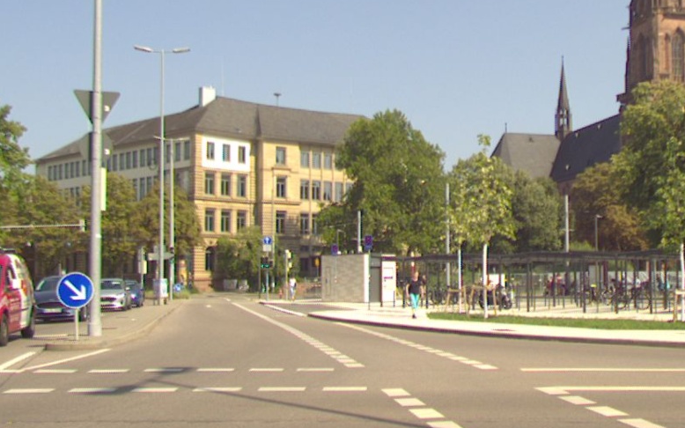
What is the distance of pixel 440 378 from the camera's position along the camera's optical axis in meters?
10.9

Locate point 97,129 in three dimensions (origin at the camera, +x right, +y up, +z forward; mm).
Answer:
(-4539, 1535, 17016)

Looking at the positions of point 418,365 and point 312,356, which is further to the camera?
point 312,356

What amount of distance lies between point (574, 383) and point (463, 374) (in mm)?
1583

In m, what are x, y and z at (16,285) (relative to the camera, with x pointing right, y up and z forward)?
(-6.35, -1.38, 17.91)

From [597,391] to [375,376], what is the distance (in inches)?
117

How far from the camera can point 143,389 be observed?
10.2 m

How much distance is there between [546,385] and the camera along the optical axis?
10194mm

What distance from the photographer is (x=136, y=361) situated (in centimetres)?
1336

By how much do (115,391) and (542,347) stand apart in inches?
359

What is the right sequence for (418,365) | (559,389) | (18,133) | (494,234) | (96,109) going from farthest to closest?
(18,133) → (494,234) → (96,109) → (418,365) → (559,389)

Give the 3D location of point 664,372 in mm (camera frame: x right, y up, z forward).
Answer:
(4314, -2059, 11372)

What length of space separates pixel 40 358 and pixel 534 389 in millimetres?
8846

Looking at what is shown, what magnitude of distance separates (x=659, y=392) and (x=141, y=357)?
26.9ft

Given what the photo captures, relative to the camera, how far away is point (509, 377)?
10.9m

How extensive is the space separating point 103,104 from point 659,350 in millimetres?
11392

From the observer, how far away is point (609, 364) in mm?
12753

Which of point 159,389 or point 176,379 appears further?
point 176,379

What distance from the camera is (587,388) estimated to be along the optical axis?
9780 millimetres

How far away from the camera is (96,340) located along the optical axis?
1618 cm

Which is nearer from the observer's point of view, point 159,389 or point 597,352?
point 159,389

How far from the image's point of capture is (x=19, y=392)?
33.6 ft

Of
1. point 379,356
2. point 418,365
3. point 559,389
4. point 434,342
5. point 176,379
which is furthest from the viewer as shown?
point 434,342
